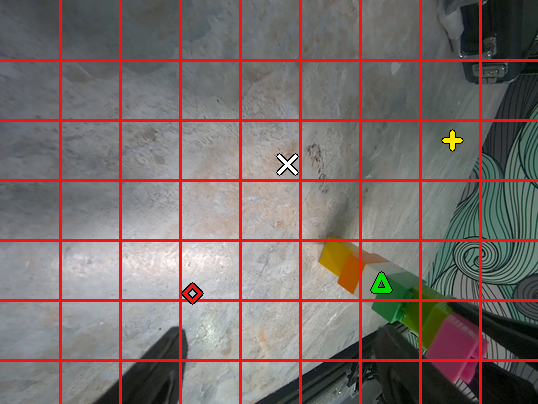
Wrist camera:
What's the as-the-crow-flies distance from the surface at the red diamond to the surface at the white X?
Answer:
about 12.1 cm
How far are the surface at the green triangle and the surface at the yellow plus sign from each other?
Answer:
about 38.8 cm
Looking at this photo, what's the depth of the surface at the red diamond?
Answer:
about 17.3 cm
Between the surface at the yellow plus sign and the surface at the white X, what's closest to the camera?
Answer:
the surface at the white X
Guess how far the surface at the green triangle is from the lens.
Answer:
about 19.8 cm
